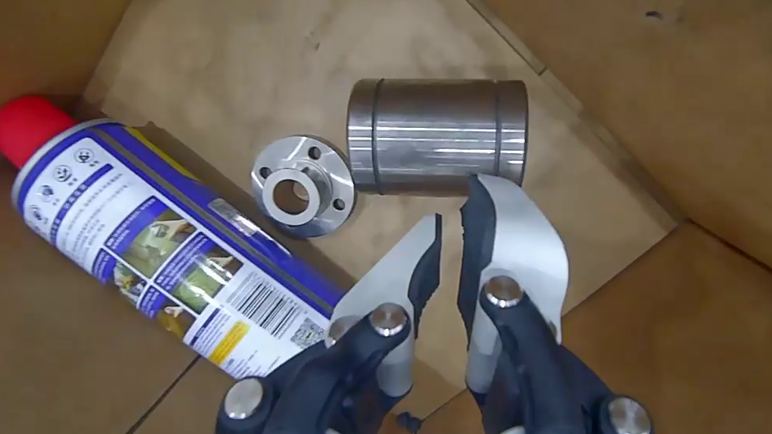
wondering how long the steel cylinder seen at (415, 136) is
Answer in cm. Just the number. 6.7
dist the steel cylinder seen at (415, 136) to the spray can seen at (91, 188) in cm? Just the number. 13.8
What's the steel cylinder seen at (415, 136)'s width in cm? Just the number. 4.4
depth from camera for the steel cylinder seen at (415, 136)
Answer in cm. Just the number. 13.8
